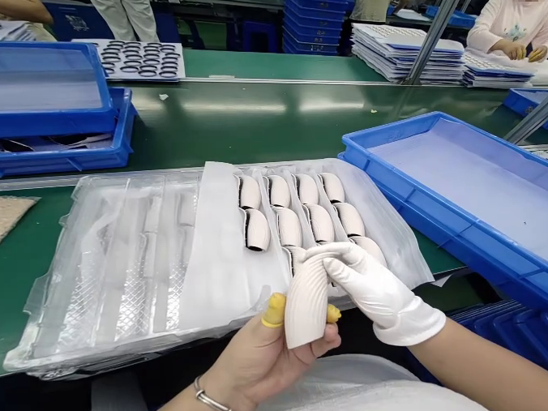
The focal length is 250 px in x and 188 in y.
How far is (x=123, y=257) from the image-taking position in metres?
0.437

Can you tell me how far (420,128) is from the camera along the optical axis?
2.070ft

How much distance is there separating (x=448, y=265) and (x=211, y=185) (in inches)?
19.56

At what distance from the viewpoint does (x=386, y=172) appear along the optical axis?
0.458 meters

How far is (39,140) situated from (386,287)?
2.900 ft

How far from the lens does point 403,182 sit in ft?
1.421

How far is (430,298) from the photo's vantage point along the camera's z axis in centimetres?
110.0

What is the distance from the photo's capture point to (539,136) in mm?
882

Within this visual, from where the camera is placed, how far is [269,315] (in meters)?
0.221

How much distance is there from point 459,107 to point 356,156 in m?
1.195

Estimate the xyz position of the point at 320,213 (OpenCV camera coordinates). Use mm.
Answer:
(87, 20, 449)

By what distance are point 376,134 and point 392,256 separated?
1.286 ft

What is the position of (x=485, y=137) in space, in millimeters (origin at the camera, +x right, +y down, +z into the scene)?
(537, -231, 555)

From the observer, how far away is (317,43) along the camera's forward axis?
6.722 ft

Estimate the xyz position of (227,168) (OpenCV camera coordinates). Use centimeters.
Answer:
(-8.1, -9.2, 51.2)

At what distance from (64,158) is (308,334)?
2.176 ft

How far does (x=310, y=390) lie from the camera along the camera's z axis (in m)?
0.277

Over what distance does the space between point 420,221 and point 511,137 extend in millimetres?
551
